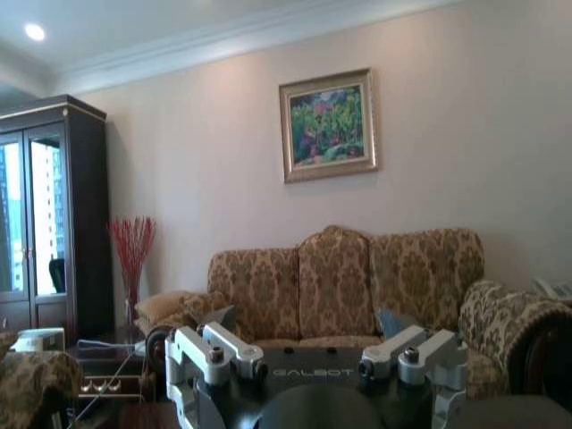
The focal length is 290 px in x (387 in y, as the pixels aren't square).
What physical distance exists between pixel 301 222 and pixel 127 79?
2.087 m

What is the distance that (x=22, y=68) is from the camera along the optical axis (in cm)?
289.9

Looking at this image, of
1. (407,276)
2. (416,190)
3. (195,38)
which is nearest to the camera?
(407,276)

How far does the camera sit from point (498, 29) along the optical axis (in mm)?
2259

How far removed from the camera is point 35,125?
2600 mm

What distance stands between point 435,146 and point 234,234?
70.59 inches

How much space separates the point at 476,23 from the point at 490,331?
1.827 m

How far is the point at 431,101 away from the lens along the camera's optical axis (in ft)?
7.726

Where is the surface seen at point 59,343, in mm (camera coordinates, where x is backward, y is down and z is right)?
(-2231, 725, -1778)

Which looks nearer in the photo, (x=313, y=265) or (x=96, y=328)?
(x=313, y=265)

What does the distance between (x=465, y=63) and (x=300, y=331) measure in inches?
80.44

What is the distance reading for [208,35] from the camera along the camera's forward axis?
2710mm

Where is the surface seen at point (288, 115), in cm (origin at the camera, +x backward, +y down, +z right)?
(-256.8, -68.4, -0.5)

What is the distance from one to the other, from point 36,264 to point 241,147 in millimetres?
1994

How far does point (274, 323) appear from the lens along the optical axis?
2155 mm

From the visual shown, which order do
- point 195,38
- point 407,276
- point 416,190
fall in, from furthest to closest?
point 195,38 > point 416,190 > point 407,276

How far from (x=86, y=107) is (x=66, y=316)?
1437 mm

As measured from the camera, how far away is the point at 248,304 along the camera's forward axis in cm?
222.2

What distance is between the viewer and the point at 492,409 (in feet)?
3.273

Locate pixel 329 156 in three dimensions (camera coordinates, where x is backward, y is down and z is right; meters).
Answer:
(-2.518, -0.404, 0.350)

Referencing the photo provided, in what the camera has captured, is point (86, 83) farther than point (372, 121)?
Yes

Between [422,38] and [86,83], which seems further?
[86,83]

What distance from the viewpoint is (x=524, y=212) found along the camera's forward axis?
2.199 metres
